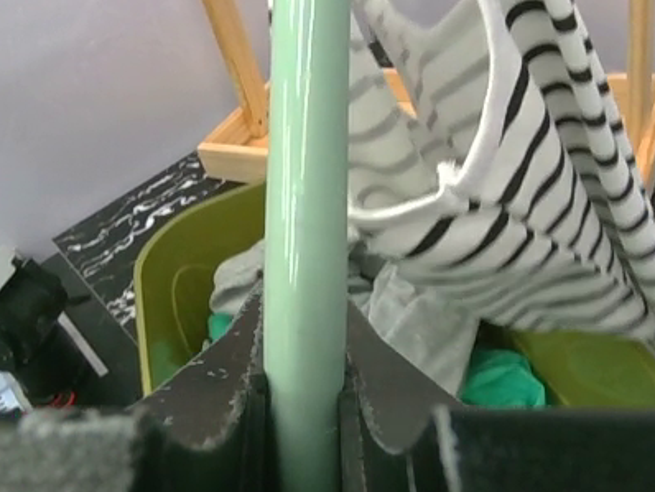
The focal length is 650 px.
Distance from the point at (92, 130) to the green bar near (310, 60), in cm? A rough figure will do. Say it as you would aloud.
ninety centimetres
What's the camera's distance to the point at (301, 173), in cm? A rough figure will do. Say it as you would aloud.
eight centimetres
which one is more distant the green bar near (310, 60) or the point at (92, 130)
the point at (92, 130)
